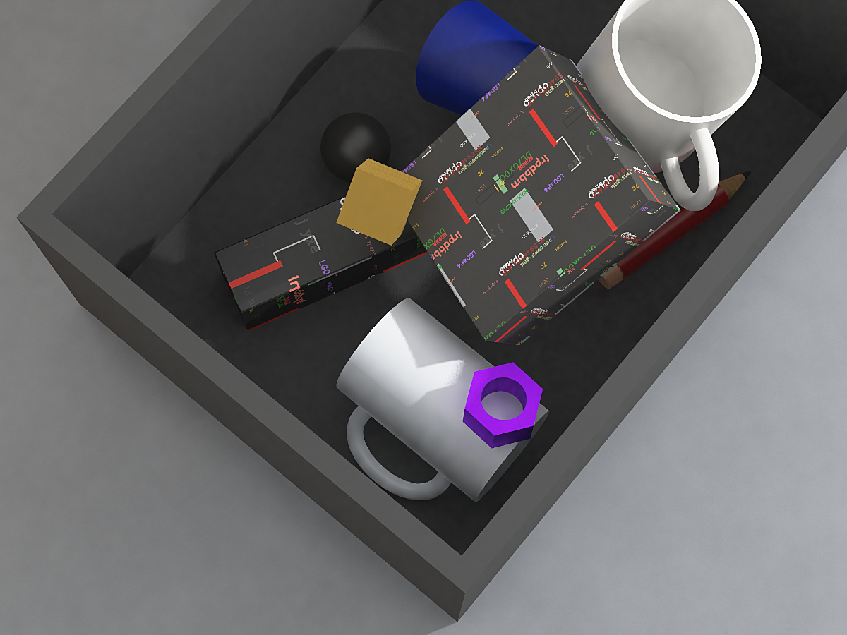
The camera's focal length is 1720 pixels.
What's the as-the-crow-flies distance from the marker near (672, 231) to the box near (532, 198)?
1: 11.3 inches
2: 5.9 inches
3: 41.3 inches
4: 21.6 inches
2
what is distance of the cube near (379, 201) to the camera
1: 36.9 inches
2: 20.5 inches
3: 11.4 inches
1
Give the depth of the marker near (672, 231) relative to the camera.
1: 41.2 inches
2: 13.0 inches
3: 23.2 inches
1
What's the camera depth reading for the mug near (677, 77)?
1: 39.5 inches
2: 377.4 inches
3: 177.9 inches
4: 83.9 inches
1
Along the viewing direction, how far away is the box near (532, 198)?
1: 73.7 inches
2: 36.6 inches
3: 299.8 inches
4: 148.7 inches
2
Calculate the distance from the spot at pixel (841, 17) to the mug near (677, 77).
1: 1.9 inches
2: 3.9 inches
2
